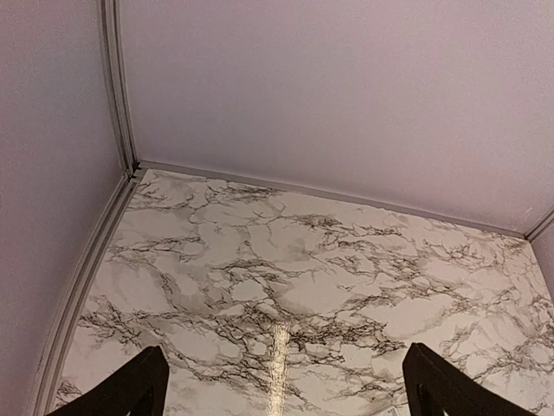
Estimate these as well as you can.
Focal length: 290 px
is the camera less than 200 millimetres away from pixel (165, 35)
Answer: Nope.
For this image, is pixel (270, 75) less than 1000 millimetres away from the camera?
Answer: Yep.
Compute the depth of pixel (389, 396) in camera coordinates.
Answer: Around 384 millimetres.
